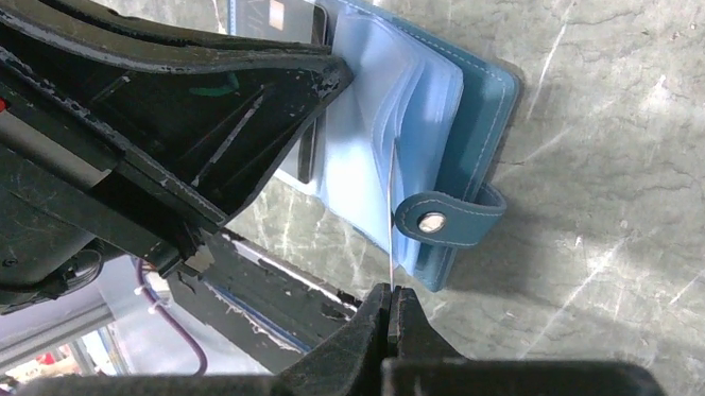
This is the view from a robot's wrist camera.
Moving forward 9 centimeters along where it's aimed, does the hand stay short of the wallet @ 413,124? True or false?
false
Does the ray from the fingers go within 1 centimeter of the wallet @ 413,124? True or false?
false
